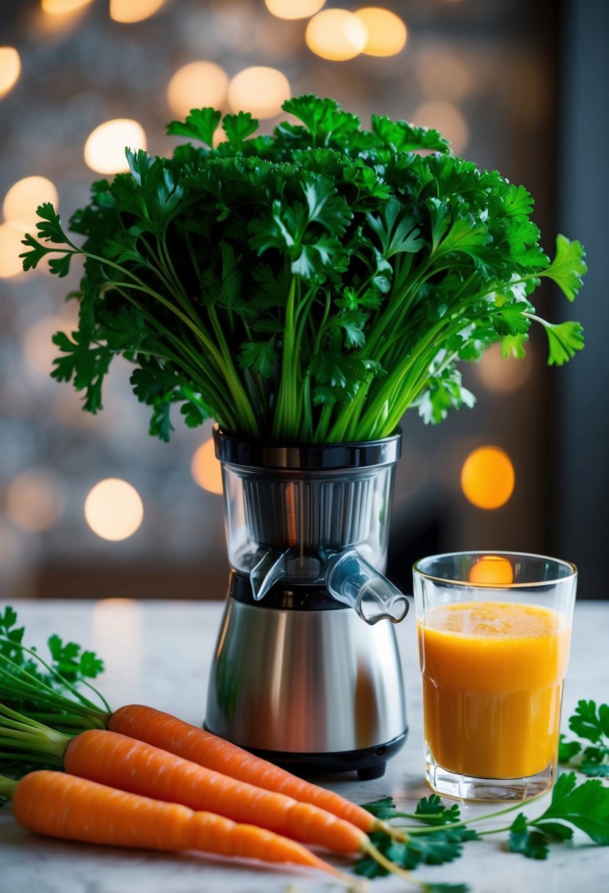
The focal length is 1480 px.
Going straight from the juicer at (309, 606) to the orange carrot at (141, 821) covers 138 millimetres.
Along the camera's viewing axis, the orange carrot at (141, 821) is 674 millimetres out.
From the carrot at (203, 789) to the glass of juice at (493, 670) it is 150 millimetres.
